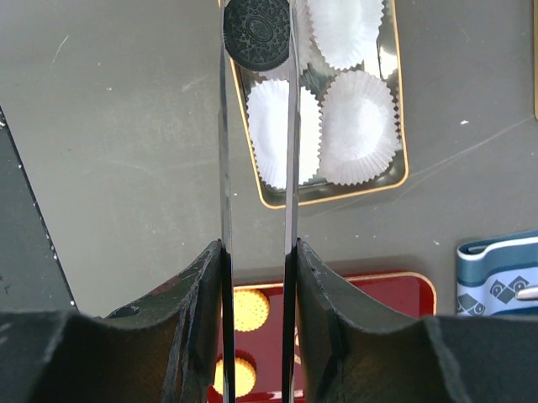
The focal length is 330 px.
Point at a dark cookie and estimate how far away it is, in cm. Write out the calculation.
Pixel: (256, 24)
Edge pixels: (224, 35), (289, 35)
Size in pixels = 289 - 224 = 65 px
True size: about 2.6 cm
Depth = focal length * true size / size in pixels = 330 * 2.6 / 65 = 13.2 cm
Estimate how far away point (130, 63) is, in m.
0.277
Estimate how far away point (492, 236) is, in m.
0.312
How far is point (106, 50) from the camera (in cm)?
27.5
